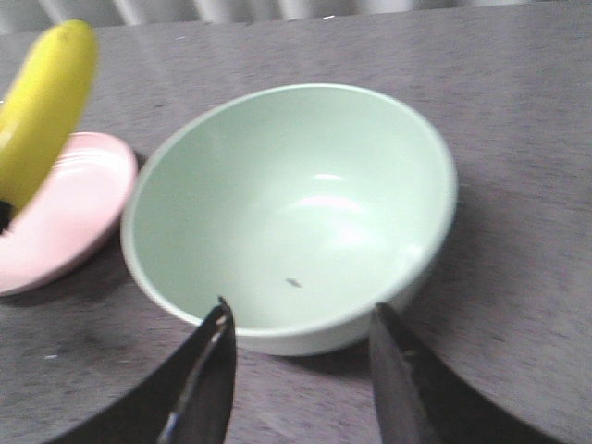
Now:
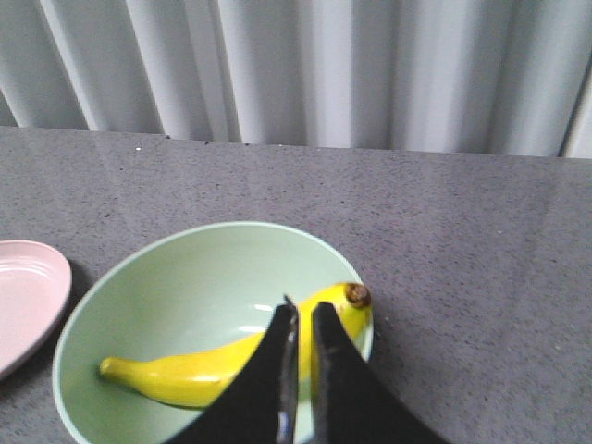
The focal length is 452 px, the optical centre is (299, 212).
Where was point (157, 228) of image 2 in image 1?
hidden
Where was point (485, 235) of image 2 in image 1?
[575, 88]
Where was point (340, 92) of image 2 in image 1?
out of view
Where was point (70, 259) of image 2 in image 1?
[132, 148]
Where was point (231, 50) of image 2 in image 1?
out of view
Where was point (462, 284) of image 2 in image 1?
[550, 142]
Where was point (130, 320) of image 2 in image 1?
[197, 194]
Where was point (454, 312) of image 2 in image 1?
[541, 171]
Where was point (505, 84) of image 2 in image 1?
out of view
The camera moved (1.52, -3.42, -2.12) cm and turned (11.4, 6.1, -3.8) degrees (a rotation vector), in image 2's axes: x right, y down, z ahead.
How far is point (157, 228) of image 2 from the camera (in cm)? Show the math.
Match in image 1: hidden, so can't triangulate
Estimated depth ≈ 52.3 cm
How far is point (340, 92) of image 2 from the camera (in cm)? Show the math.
Match in image 1: out of view, so can't triangulate
Estimated depth ≈ 60.2 cm
